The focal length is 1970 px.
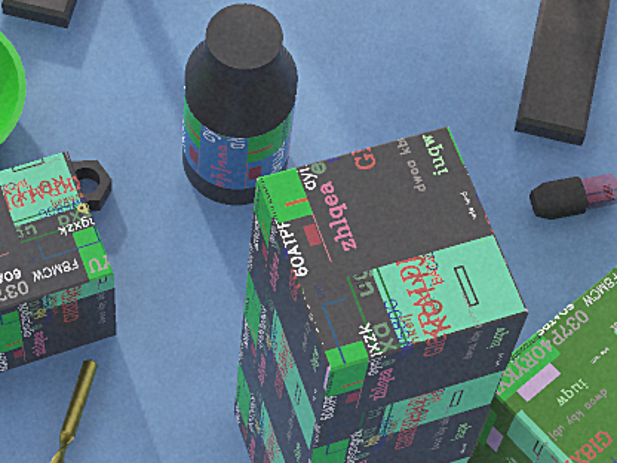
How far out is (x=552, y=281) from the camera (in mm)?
831

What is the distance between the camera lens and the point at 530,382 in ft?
2.364

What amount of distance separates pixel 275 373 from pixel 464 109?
22.9cm

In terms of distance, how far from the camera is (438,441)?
2.246ft

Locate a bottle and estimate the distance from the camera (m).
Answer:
(238, 104), 0.769 m

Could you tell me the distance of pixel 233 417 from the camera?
0.793 meters

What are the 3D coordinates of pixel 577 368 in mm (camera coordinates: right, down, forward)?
(98, 50, 724)

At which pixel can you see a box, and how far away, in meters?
(17, 266), 0.751 meters

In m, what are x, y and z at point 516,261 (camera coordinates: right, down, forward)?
(0.088, 0.013, 0.834)

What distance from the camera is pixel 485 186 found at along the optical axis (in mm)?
849

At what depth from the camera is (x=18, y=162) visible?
2.750 ft

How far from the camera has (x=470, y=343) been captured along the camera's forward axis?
607mm

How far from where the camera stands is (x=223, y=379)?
80.0 cm
